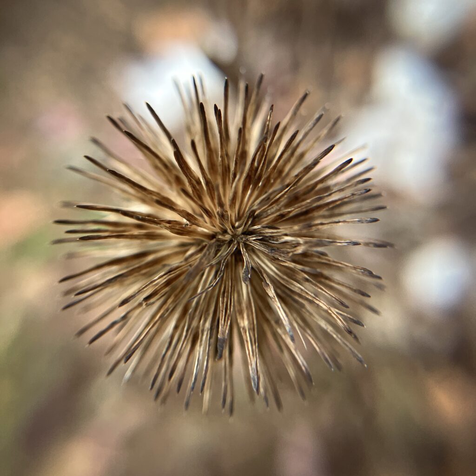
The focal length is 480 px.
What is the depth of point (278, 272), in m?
0.04
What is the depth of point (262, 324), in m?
0.04
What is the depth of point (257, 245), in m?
0.04
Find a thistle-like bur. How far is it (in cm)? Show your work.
Location: (225, 247)
Edge pixels: (151, 387), (306, 92)
Apparent size = sqrt((306 - 151)^2 + (387 - 92)^2) = 333 px
True size ≈ 3.0 cm
Depth = focal length * true size / apparent size = 480 * 3.0 / 333 = 4.3 cm
